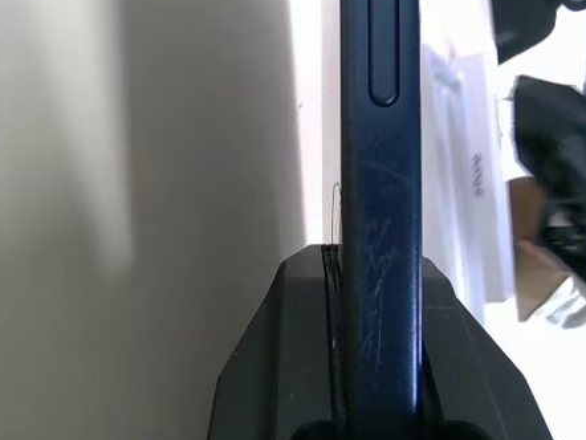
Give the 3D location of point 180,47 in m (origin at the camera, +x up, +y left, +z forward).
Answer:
(0.035, 0.022, 0.104)

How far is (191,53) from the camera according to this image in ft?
0.351

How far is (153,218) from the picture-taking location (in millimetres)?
92

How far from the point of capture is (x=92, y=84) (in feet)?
0.277

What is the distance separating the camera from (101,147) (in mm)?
85

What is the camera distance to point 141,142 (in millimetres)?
92

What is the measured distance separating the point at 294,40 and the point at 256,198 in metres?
0.055

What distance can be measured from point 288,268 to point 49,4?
0.055 metres

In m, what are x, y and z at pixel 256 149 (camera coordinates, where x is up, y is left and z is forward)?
(0.017, 0.009, 0.126)

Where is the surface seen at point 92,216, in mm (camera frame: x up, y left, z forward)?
(1, 31, 81)

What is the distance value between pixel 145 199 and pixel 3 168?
0.025 meters

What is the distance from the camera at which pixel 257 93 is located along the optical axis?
0.130 m

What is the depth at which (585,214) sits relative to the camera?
17.8 cm

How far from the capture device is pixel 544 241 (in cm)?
19.2

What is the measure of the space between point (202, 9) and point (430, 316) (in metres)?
0.081

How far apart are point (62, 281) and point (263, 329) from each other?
3.0 centimetres

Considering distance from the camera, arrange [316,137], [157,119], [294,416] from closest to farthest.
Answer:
[294,416]
[157,119]
[316,137]

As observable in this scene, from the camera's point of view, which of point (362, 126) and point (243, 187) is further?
point (243, 187)

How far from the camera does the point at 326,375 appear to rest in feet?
0.208

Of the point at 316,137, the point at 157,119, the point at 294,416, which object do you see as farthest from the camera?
the point at 316,137

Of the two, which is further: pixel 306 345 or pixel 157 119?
pixel 157 119

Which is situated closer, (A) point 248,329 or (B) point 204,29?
(A) point 248,329

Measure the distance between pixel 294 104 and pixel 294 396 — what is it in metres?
0.102
